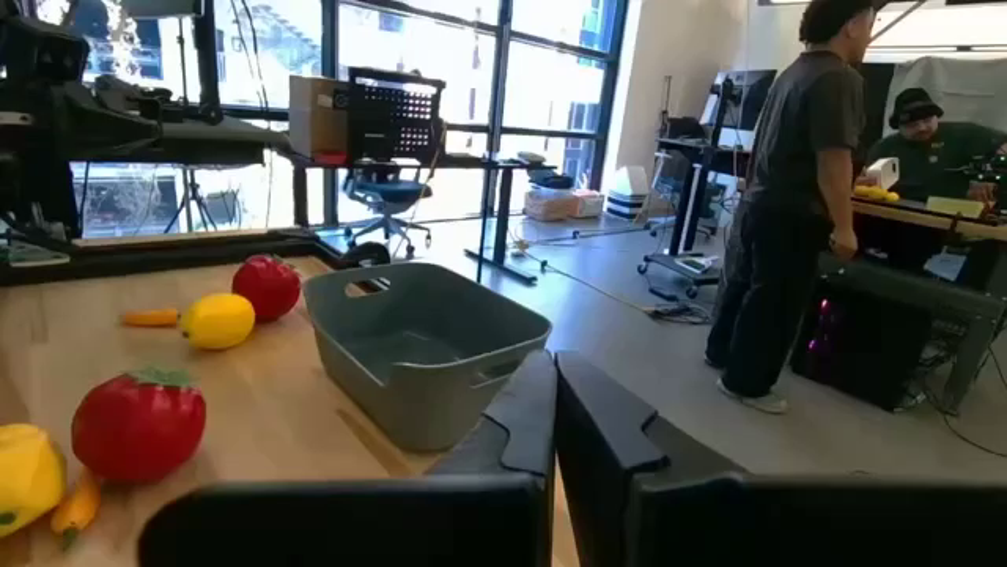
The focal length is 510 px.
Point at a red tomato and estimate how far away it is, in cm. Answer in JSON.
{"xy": [142, 415], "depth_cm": 29.1}
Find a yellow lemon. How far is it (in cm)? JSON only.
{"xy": [217, 320], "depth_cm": 45.7}
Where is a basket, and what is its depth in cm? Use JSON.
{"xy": [428, 340], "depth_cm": 52.7}
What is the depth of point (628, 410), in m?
0.076
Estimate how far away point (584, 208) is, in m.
5.724
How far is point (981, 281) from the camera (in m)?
2.327
